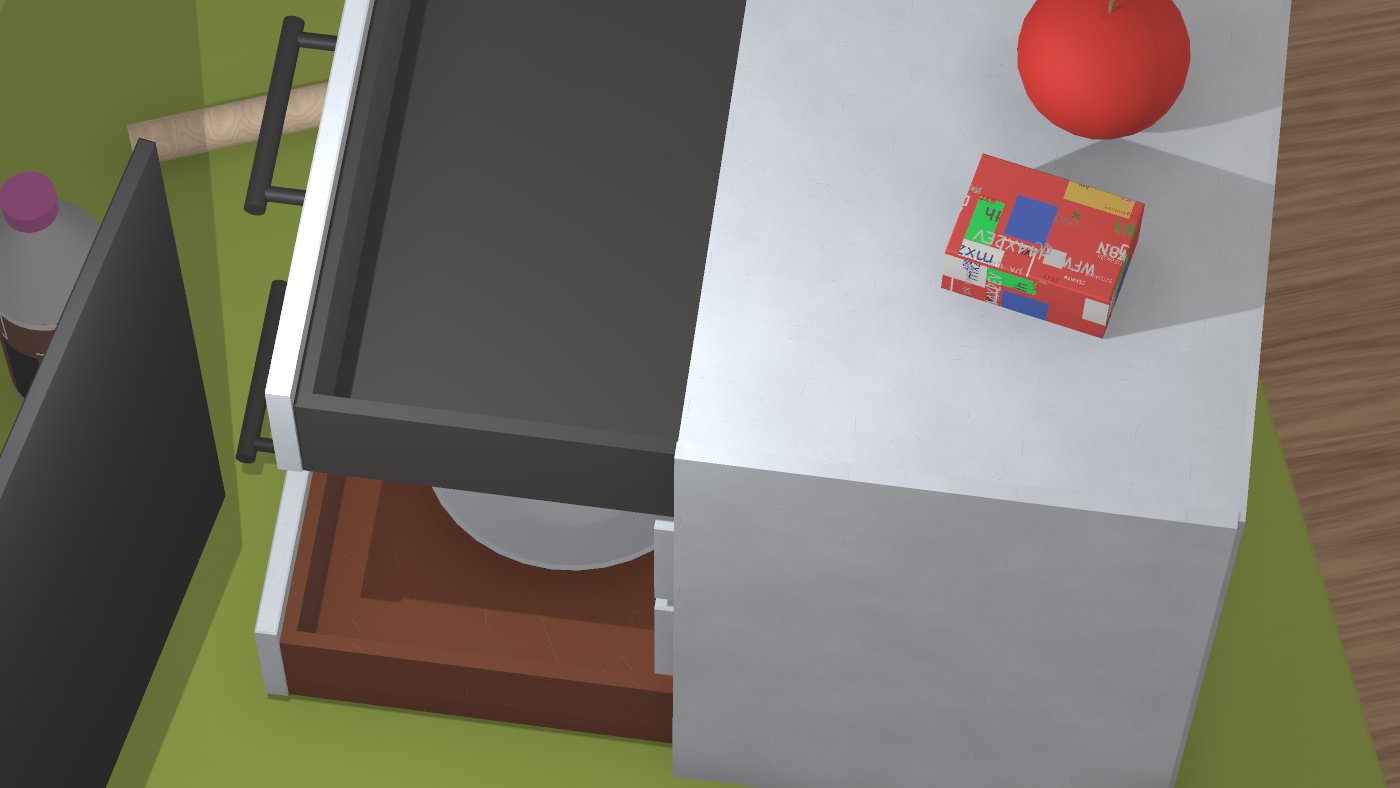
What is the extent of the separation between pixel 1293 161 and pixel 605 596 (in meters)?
1.01

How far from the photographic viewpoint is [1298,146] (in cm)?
328.6

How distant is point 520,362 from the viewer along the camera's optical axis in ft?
7.17

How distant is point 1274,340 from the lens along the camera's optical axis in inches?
126.41

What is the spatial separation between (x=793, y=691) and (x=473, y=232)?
0.952 feet

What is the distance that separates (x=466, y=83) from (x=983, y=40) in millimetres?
274

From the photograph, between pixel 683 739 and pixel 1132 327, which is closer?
pixel 1132 327

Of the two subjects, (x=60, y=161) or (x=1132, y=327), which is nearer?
(x=1132, y=327)

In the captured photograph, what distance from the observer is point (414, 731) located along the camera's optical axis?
7.915ft

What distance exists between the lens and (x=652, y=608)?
2435 mm

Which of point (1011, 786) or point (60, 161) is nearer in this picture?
point (1011, 786)

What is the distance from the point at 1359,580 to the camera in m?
3.12

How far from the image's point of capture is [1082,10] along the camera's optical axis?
2.09 m

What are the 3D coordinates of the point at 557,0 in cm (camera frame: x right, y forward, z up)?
(-7.3, 228.3, 20.2)

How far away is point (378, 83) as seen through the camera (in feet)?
7.21

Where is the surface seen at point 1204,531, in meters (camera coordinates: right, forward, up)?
(0.233, 2.053, -0.064)

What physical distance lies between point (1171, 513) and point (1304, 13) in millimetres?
1356
